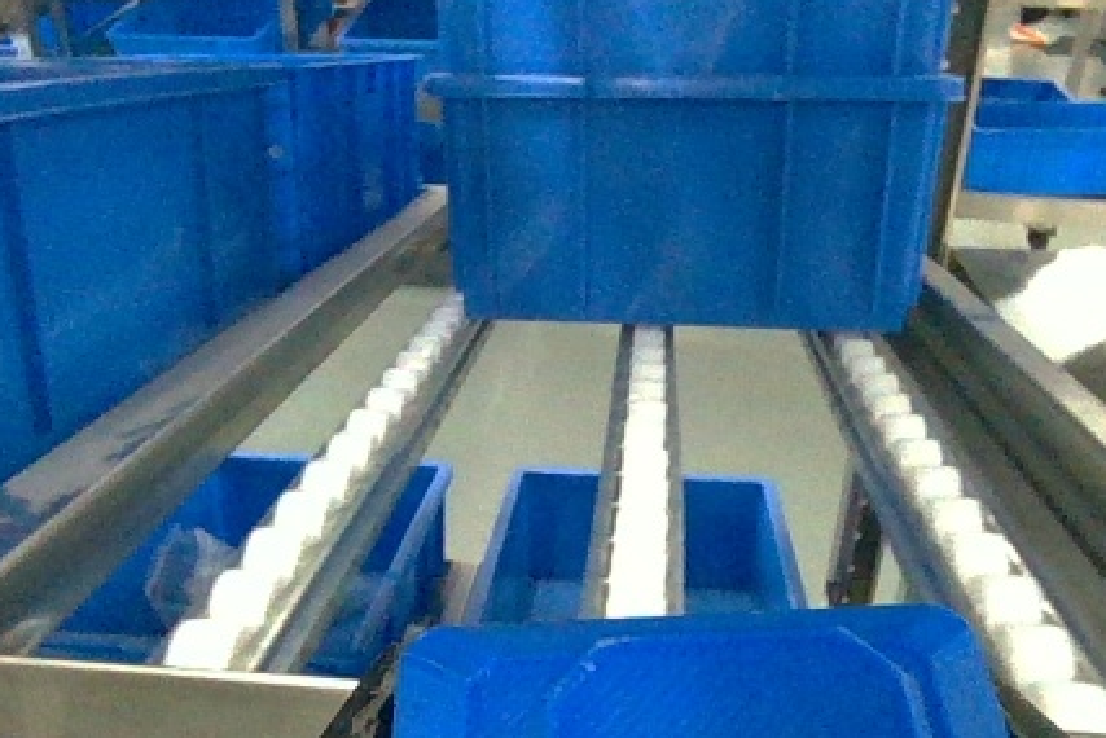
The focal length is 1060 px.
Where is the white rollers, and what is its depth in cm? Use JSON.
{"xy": [641, 475], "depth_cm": 51.8}
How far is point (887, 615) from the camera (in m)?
0.079
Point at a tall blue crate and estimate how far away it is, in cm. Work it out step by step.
Pixel: (692, 60)
Edges: (433, 64), (941, 64)
Span in pixels = 941 - 433 = 508 px
Real span ≈ 33.1 cm
Distance from the camera = focal length · real span / span in pixels = 1060 · 33.1 / 508 = 69.1 cm
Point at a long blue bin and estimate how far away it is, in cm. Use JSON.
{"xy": [6, 293], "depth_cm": 46.1}
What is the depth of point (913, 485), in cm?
52.8
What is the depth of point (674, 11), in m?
0.670
